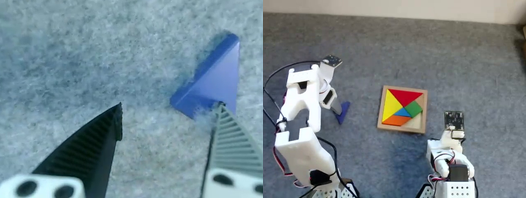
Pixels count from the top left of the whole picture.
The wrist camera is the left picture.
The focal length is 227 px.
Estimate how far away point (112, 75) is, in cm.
11.9
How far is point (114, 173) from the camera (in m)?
0.15
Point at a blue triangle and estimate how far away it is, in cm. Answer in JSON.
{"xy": [213, 79], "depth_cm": 11.6}
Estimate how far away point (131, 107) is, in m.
0.13
